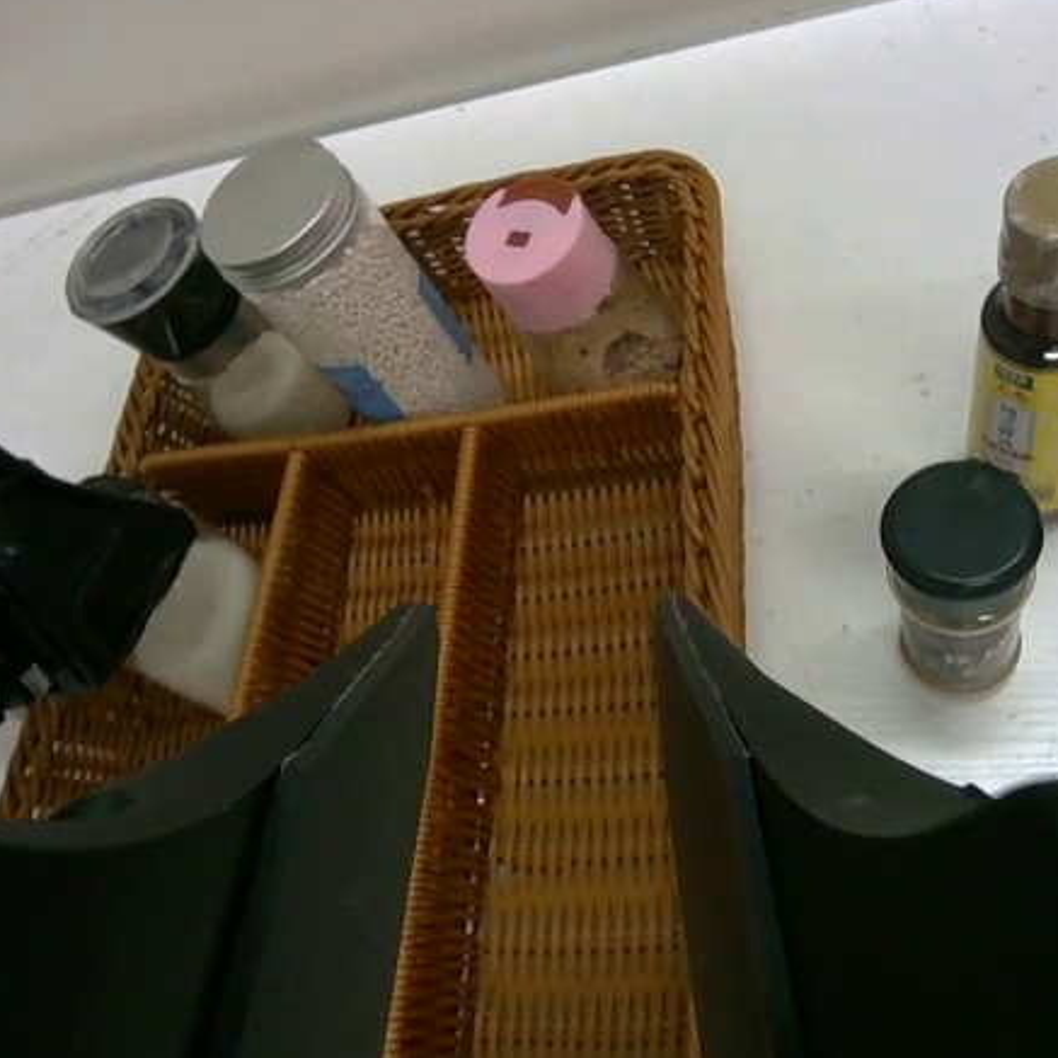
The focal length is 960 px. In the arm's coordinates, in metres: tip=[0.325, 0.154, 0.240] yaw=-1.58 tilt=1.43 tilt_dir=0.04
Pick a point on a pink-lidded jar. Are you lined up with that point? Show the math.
Pink-lidded jar: at (543, 260)
Spot straight below the gripper: (784, 864)
Offset right in the picture ≈ -0.040 m
Offset up in the picture ≈ 0.183 m
Picture right, in the arm's axes = (cos(yaw), sin(yaw)) = (cos(-1.58), sin(-1.58)) = (-0.009, -1.000)
Picture up, in the arm's axes = (-sin(yaw), cos(yaw)) = (1.000, -0.009)
Move = offset right × picture right + offset up × picture up = -0.040 × (-0.009, -1.000) + 0.183 × (1.000, -0.009) = (0.183, 0.038) m
Target = tip + move = (0.325, 0.154) + (0.183, 0.038) = (0.508, 0.192) m
Length of the move = √(0.183² + 0.038²) = 0.187 m
Lined up (within 0.02 m)? 0.187 ≥ 0.02, so no
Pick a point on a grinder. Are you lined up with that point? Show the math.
Grinder: at (163, 299)
Spot straight below the gripper: (784, 864)
Offset right in the picture ≈ -0.188 m
Offset up in the picture ≈ 0.196 m
Picture right, in the arm's axes = (cos(yaw), sin(yaw)) = (cos(-1.58), sin(-1.58)) = (-0.009, -1.000)
Picture up, in the arm's axes = (-sin(yaw), cos(yaw)) = (1.000, -0.009)
Move = offset right × picture right + offset up × picture up = -0.188 × (-0.009, -1.000) + 0.196 × (1.000, -0.009) = (0.198, 0.186) m
Target = tip + move = (0.325, 0.154) + (0.198, 0.186) = (0.523, 0.340) m
Length of the move = √(0.198² + 0.186²) = 0.272 m
Lined up (within 0.02 m)? 0.272 ≥ 0.02, so no
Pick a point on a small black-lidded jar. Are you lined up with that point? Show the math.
Small black-lidded jar: at (959, 575)
Spot straight below the gripper: (784, 864)
Offset right in the picture ≈ 0.070 m
Offset up in the picture ≈ 0.049 m
Picture right, in the arm's axes = (cos(yaw), sin(yaw)) = (cos(-1.58), sin(-1.58)) = (-0.009, -1.000)
Picture up, in the arm's axes = (-sin(yaw), cos(yaw)) = (1.000, -0.009)
Move = offset right × picture right + offset up × picture up = 0.070 × (-0.009, -1.000) + 0.049 × (1.000, -0.009) = (0.048, -0.070) m
Target = tip + move = (0.325, 0.154) + (0.048, -0.070) = (0.373, 0.084) m
Length of the move = √(0.048² + (-0.070)²) = 0.085 m
Lined up (within 0.02 m)? 0.085 ≥ 0.02, so no
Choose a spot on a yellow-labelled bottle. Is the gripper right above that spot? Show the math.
Yellow-labelled bottle: at (1049, 371)
Spot straight below the gripper: (784, 864)
Offset right in the picture ≈ 0.106 m
Offset up in the picture ≈ 0.107 m
Picture right, in the arm's axes = (cos(yaw), sin(yaw)) = (cos(-1.58), sin(-1.58)) = (-0.009, -1.000)
Picture up, in the arm's axes = (-sin(yaw), cos(yaw)) = (1.000, -0.009)
Move = offset right × picture right + offset up × picture up = 0.106 × (-0.009, -1.000) + 0.107 × (1.000, -0.009) = (0.106, -0.107) m
Target = tip + move = (0.325, 0.154) + (0.106, -0.107) = (0.431, 0.047) m
Length of the move = √(0.106² + (-0.107)²) = 0.151 m
Lined up (within 0.02 m)? 0.151 ≥ 0.02, so no
